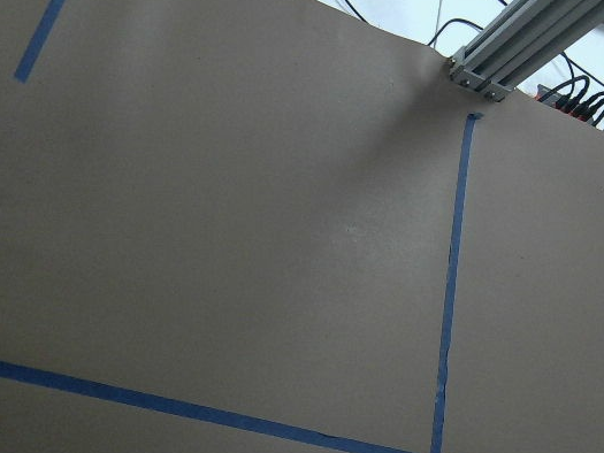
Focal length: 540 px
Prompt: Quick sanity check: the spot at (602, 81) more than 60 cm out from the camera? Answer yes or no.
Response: Yes

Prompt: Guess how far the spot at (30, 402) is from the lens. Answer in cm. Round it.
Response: About 36 cm

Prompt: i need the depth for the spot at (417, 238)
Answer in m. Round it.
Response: About 0.49 m

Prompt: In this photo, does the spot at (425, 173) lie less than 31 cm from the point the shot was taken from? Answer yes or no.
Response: No

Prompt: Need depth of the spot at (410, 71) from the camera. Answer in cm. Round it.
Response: About 55 cm

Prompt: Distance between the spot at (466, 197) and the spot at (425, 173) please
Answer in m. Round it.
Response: About 0.05 m

